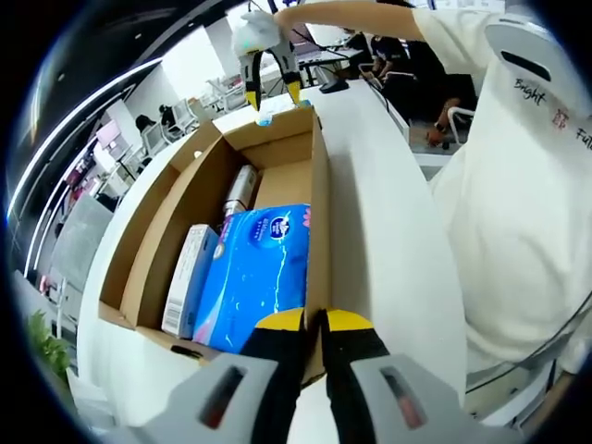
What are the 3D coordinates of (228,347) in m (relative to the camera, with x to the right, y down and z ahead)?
(-0.060, 0.089, 0.111)

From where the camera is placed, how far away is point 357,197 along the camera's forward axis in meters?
0.241

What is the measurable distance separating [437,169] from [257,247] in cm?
40.2

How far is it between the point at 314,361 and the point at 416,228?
0.173m

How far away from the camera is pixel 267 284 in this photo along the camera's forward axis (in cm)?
13.4

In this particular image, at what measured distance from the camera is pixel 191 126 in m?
2.854

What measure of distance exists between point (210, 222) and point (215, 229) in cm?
1.1

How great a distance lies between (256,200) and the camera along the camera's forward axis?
28.0cm

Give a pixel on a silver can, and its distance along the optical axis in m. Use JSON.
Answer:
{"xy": [241, 190], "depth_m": 0.261}

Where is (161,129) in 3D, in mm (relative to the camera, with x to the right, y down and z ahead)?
(-2378, -1535, 2132)

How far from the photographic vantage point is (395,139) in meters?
0.297

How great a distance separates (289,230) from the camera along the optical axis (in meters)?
0.157

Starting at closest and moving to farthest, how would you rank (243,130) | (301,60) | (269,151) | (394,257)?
1. (394,257)
2. (243,130)
3. (269,151)
4. (301,60)

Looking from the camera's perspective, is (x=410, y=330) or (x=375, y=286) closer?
(x=410, y=330)

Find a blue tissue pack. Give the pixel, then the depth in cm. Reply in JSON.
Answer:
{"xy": [259, 268], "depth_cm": 14.2}

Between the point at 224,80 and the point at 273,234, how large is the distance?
4.826 m

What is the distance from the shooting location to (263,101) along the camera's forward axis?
67.5 cm

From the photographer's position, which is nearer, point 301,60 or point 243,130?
point 243,130

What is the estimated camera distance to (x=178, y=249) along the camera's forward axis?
0.170m

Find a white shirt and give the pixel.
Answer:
(518, 185)

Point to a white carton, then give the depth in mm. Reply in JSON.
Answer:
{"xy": [190, 277], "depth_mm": 148}
